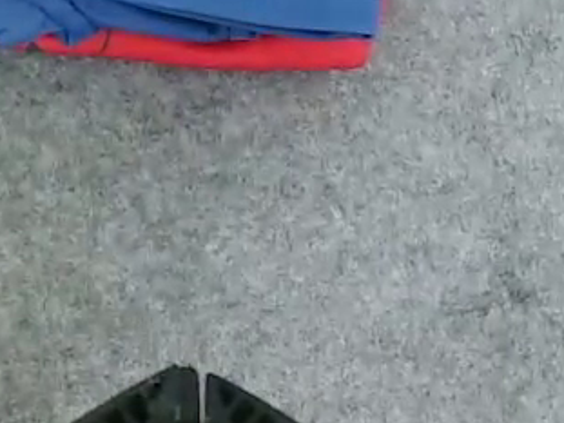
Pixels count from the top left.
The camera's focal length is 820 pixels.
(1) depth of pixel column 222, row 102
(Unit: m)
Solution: 0.29 m.
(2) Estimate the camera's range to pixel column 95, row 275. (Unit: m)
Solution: 0.27 m.
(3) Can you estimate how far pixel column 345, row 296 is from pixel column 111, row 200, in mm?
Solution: 95 mm.
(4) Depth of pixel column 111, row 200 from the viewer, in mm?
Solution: 277 mm.
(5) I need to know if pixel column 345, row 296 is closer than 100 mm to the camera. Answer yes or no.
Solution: No.
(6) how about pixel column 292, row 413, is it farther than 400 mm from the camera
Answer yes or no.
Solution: No.
